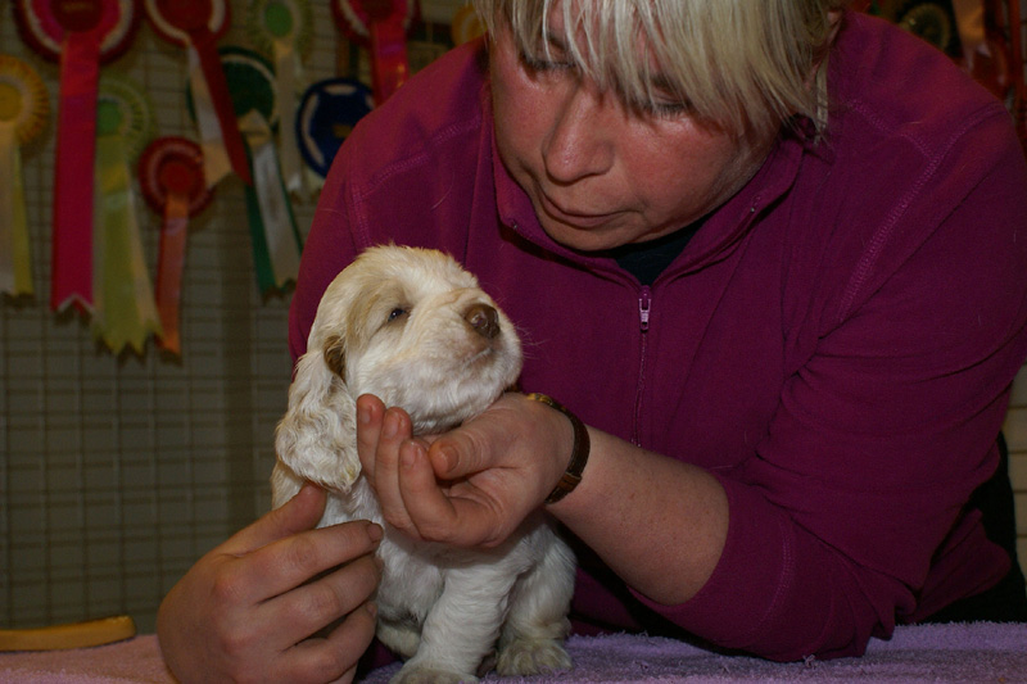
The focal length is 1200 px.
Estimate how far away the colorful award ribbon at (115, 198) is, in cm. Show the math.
Edges: (113, 75), (128, 348)
Physical size ≈ 37.6 cm
Size in pixels = √((128 − 113)² + (348 − 75)²) = 273 px
Depth = focal length × physical size ÷ size in pixels = 1200 × 37.6 ÷ 273 = 165.3 cm
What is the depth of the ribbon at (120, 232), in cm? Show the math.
Edges: (119, 77), (117, 354)
Physical size ≈ 38.2 cm
Size in pixels = √((119 − 117)² + (354 − 77)²) = 277 px
Depth = focal length × physical size ÷ size in pixels = 1200 × 38.2 ÷ 277 = 165.5 cm
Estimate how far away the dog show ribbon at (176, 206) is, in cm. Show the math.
Edges: (153, 139), (179, 356)
Physical size ≈ 30.3 cm
Size in pixels = √((179 − 153)² + (356 − 139)²) = 219 px
Depth = focal length × physical size ÷ size in pixels = 1200 × 30.3 ÷ 219 = 166.0 cm
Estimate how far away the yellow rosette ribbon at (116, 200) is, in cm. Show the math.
Edges: (119, 77), (118, 354)
Physical size ≈ 38.1 cm
Size in pixels = √((119 − 118)² + (354 − 77)²) = 277 px
Depth = focal length × physical size ÷ size in pixels = 1200 × 38.1 ÷ 277 = 165.1 cm
